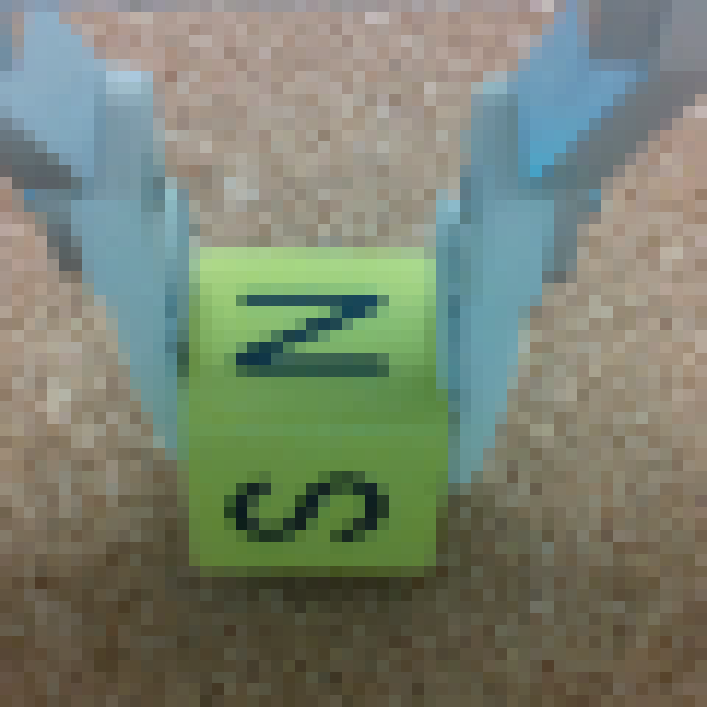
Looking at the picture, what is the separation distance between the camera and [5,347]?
0.219m

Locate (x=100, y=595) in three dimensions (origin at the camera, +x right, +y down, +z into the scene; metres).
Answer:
(-0.038, 0.037, 0.186)

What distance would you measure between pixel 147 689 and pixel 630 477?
8.6 cm

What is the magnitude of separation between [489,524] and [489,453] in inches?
0.57

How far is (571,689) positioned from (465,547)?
1.10 inches

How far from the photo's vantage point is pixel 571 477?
0.675 ft

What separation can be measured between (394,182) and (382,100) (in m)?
0.028

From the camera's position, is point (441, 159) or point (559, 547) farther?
point (441, 159)

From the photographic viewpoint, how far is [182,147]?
0.259m

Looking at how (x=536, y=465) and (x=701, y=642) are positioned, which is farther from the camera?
(x=536, y=465)

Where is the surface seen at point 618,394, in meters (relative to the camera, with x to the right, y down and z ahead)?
(0.047, 0.007, 0.219)

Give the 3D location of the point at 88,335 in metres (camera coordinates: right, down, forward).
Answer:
(-0.047, -0.003, 0.222)

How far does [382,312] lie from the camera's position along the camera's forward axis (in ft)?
0.615

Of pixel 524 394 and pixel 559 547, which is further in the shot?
pixel 524 394

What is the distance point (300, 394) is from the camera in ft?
0.580

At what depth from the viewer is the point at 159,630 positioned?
18.3cm

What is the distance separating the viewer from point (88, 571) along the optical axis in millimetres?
189

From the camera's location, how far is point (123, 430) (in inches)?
8.18

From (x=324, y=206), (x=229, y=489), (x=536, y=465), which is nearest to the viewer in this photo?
(x=229, y=489)

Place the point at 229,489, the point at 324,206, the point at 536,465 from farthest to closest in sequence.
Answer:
1. the point at 324,206
2. the point at 536,465
3. the point at 229,489

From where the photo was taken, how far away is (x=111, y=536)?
0.634 ft

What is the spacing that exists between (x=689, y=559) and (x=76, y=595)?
0.095m
